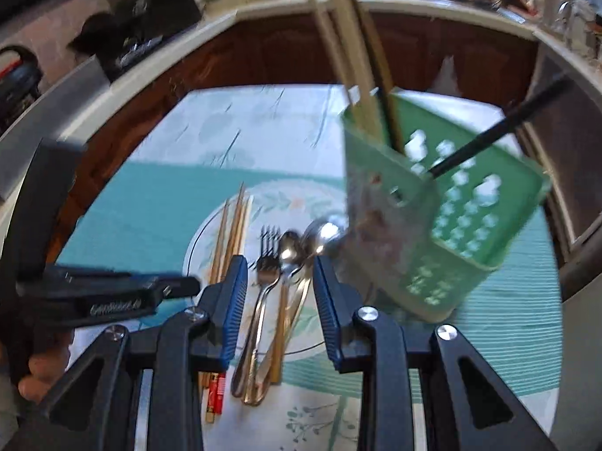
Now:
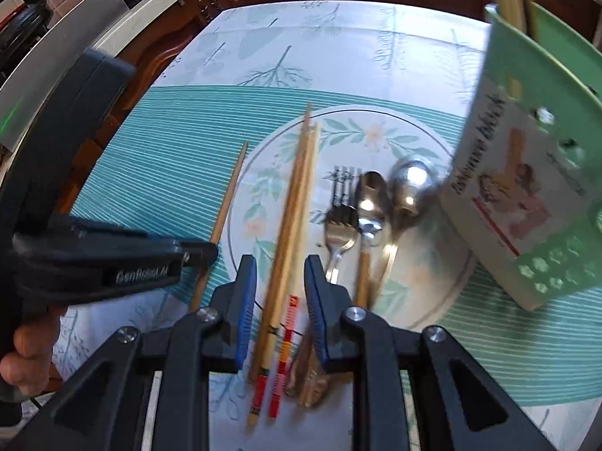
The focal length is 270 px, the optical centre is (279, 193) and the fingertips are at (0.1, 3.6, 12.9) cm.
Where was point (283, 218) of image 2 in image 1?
[223, 268]
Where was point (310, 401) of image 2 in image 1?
[253, 401]
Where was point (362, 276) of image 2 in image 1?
[282, 305]
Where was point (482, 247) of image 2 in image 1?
[376, 275]
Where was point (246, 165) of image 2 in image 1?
[202, 228]
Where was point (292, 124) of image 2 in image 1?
[236, 197]
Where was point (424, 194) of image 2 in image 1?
[332, 243]
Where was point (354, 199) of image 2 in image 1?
[277, 251]
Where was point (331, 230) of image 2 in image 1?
[262, 273]
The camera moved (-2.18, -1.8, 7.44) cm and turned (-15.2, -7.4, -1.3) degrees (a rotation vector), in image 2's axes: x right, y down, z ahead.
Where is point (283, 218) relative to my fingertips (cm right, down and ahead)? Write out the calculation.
Match in image 1: (223, 268)
Lens distortion: too large to triangulate
Depth by eye: about 20.4 cm
Right of the camera = (x - centre x) * depth / focal length = (283 - 279) * 20.4 / 270 = 0.3 cm
Down from the camera = (y - centre y) * depth / focal length = (218 - 193) * 20.4 / 270 = 1.9 cm
Offset = (right, down, depth) - fingertips = (0.3, 1.9, 20.4) - (0.1, 3.6, 12.9) = (0.2, -1.7, 7.5) cm
Between the fingers? no
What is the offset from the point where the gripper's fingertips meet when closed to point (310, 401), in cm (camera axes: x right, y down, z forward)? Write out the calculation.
Match in image 1: (253, 401)
Lens distortion: significant, but it mostly cancels in the depth
Corrected for the turn = (253, 401) rotated by (15.2, 7.4, 1.3) degrees = (286, 304)
Disparity in y = 304 - 401 = -97 px
Pixels from centre = 304 - 193 = 111 px
Depth = (focal length * move down - pixels from centre * move ahead) / disparity = (270 * (-1.8) - 111 * 7.44) / (-97) = (-486 - 825.84) / (-97) = -1311.84 / (-97) = 13.5 cm
Right of the camera: about 2.0 cm
Down from the camera: about 13.4 cm
Offset = (right, down, depth) - fingertips = (2.0, 13.4, 13.5) - (0.1, 3.6, 12.9) = (1.9, 9.8, 0.6) cm
Between the fingers? no
